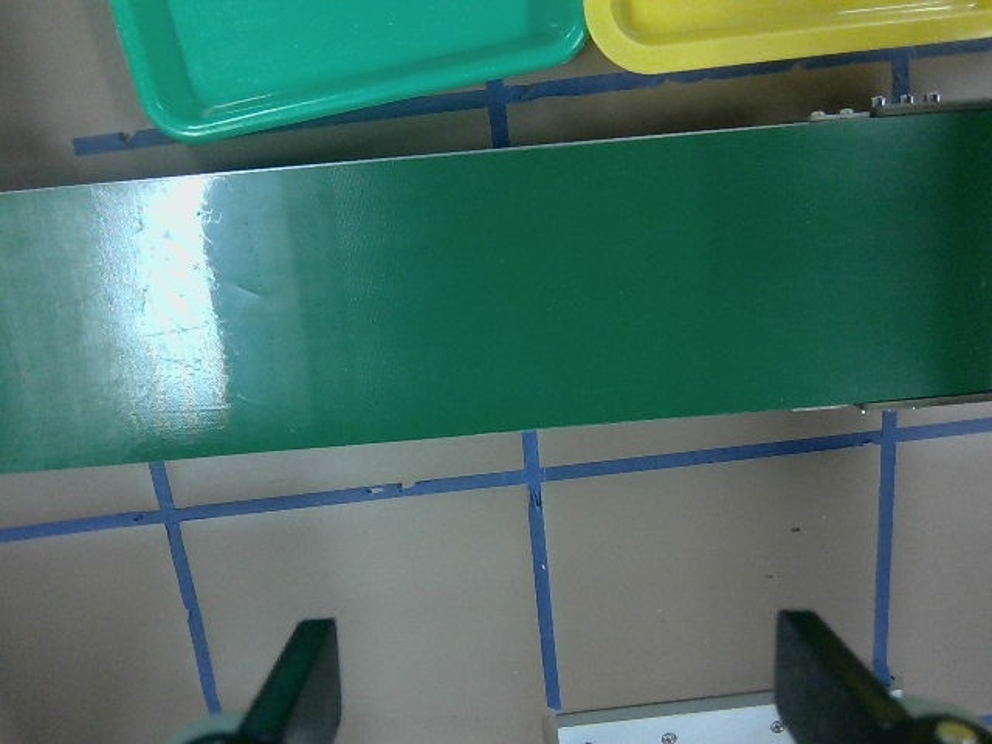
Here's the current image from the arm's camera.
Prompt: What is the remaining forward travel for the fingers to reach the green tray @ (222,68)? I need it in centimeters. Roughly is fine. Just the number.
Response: 27

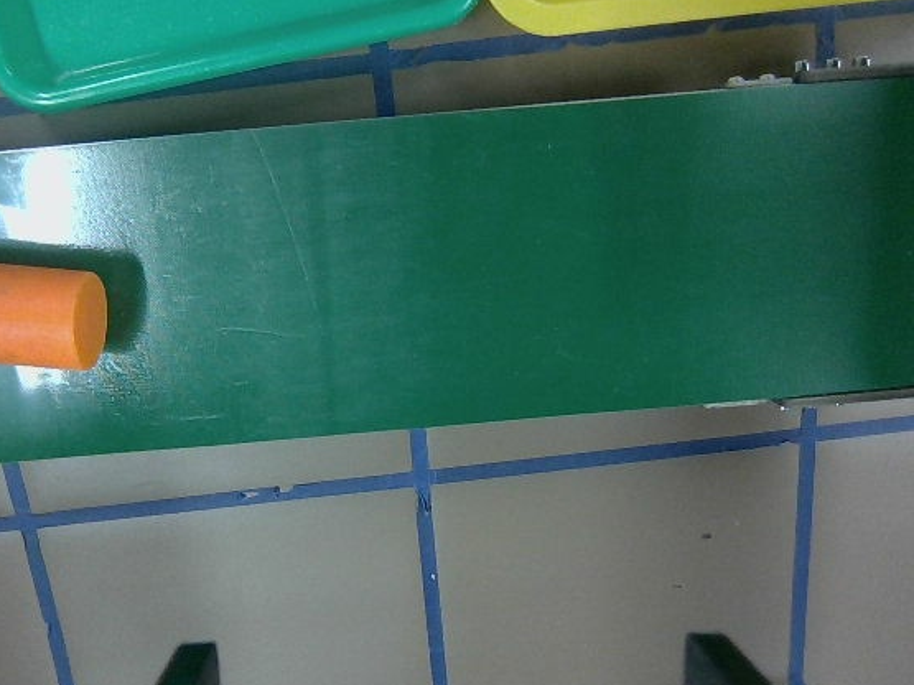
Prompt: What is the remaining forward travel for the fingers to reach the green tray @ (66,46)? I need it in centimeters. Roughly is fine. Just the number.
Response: 26

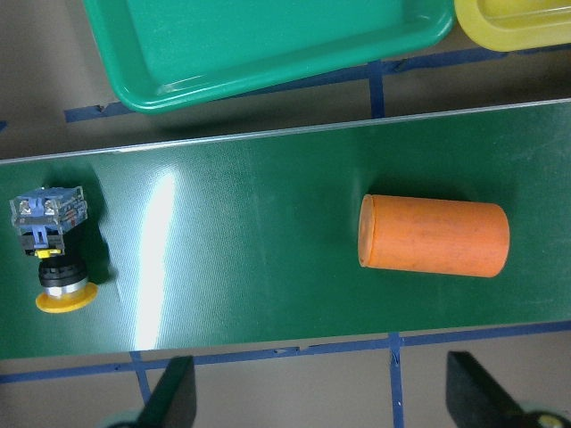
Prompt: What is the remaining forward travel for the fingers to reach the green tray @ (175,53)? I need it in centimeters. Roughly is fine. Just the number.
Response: 17

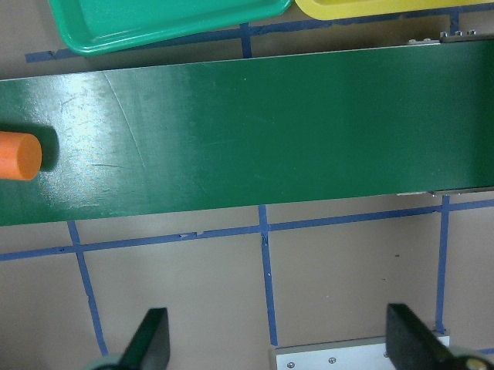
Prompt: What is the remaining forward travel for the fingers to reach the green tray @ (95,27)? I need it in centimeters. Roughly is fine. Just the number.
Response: 26

